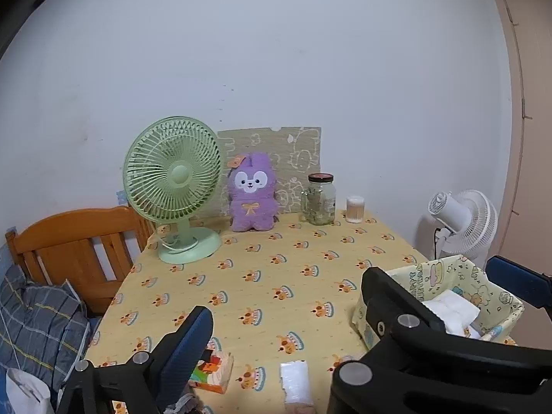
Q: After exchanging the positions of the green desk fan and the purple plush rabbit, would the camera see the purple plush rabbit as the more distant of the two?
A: No.
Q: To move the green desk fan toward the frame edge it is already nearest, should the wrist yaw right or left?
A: Right.
